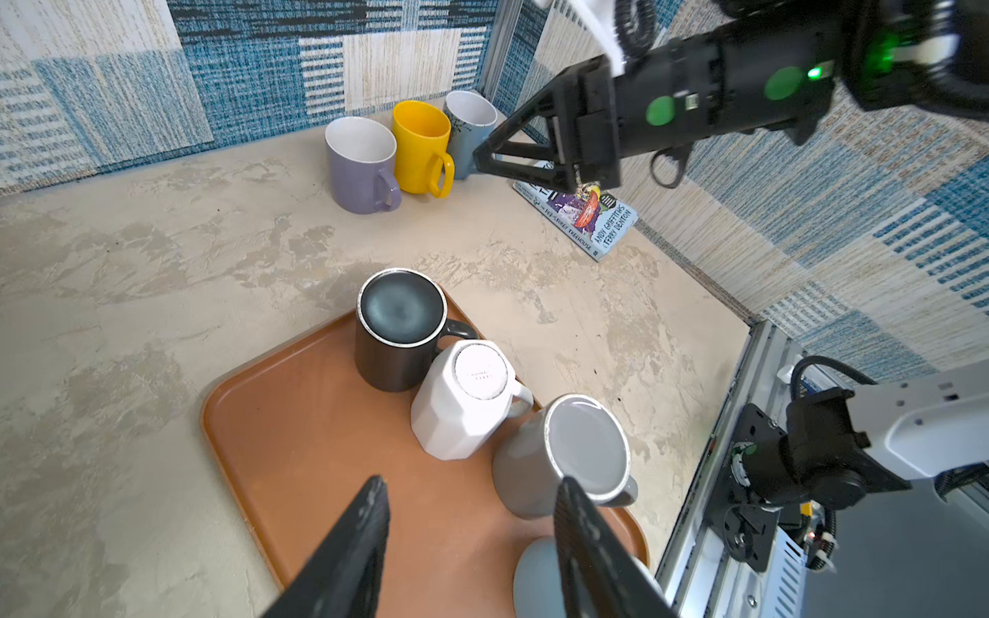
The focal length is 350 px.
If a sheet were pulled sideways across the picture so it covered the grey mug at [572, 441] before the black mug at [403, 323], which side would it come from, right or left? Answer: right
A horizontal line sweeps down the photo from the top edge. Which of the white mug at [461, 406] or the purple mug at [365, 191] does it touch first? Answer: the purple mug
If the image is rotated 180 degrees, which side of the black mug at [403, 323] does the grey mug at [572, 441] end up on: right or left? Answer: left
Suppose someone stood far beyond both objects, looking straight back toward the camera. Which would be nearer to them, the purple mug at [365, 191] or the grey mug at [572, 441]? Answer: the purple mug
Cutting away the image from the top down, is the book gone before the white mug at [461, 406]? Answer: yes
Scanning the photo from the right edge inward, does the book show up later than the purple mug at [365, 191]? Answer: no
